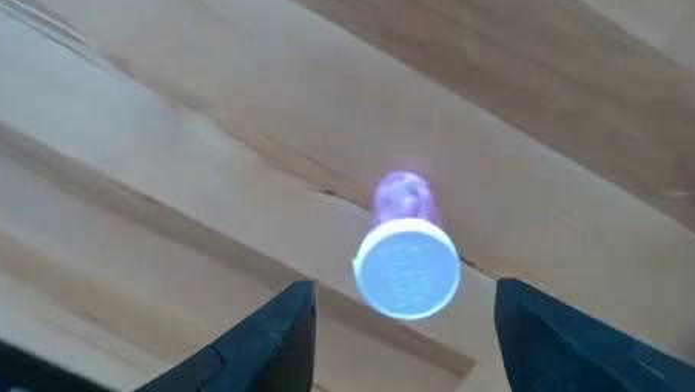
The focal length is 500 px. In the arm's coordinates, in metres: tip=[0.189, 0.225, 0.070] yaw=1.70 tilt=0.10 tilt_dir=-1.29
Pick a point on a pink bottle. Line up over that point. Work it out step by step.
Pink bottle: at (404, 253)
Going straight down, the gripper lands at: (416, 276)
Gap right in the picture ~ -0.002 m
Gap up in the picture ~ 0.005 m
Picture right, in the arm's axes = (cos(yaw), sin(yaw)) = (cos(1.70), sin(1.70)) = (-0.129, 0.992)
Picture up, in the arm's axes = (-sin(yaw), cos(yaw)) = (-0.992, -0.129)
Move = gap right * picture right + gap up * picture up = -0.002 * (-0.129, 0.992) + 0.005 * (-0.992, -0.129) = (-0.005, -0.003) m
Target = tip + move = (0.189, 0.225) + (-0.005, -0.003) = (0.184, 0.222) m
Length of the move = sqrt((-0.005)**2 + (-0.003)**2) = 0.006 m
Lined up to begin with (within 0.02 m)? 0.006 < 0.02, so yes
